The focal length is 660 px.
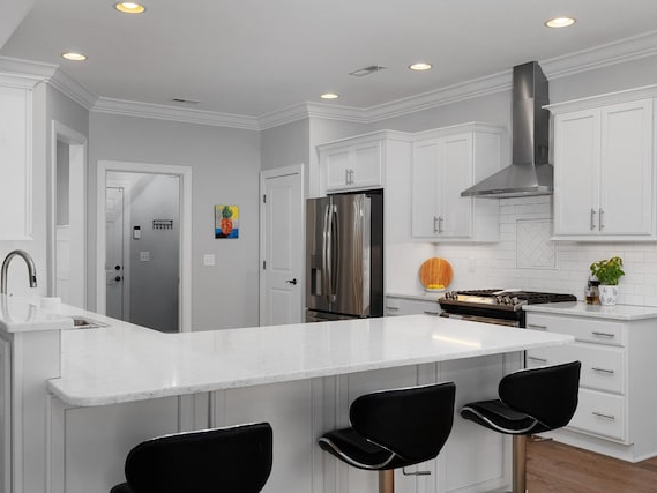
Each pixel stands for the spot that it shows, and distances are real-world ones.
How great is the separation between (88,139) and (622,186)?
4543 millimetres

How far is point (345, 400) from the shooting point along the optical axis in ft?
8.56

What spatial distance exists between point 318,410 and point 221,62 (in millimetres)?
3154

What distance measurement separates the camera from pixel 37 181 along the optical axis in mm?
4810

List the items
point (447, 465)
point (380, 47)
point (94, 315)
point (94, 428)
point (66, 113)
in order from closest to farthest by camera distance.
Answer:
1. point (94, 428)
2. point (447, 465)
3. point (94, 315)
4. point (380, 47)
5. point (66, 113)

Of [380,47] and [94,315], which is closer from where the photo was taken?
[94,315]

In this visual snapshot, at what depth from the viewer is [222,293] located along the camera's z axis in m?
6.84

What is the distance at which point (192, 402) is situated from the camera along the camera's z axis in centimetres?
224

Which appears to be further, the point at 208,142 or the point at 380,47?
the point at 208,142

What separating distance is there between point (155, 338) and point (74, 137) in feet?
11.7

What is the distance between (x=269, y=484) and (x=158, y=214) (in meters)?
6.80

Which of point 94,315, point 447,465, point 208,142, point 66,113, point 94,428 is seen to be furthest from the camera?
point 208,142

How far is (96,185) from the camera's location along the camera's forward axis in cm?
616

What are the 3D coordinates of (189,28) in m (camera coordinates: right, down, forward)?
(-0.86, -1.35, 4.10)

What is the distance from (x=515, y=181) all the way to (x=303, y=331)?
8.24ft

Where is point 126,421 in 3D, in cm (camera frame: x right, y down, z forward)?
(-66, 57, 215)

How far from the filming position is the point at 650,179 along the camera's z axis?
13.0 ft

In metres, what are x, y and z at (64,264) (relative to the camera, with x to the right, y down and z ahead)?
(-2.49, 0.17, 6.26)

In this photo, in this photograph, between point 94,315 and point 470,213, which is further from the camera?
point 470,213

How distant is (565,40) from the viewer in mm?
4319

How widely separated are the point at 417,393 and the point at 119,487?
0.97 meters

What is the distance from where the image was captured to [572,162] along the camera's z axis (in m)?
4.40

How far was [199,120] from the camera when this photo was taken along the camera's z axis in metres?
6.67
